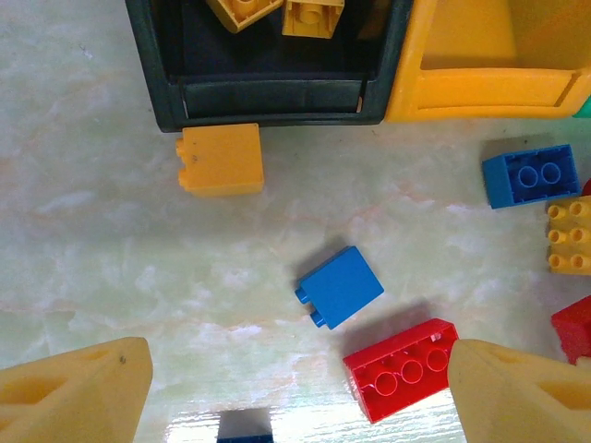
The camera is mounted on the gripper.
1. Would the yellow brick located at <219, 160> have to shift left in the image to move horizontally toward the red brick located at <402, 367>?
no
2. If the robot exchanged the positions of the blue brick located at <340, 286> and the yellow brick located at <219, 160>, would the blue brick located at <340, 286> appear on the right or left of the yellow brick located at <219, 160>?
left
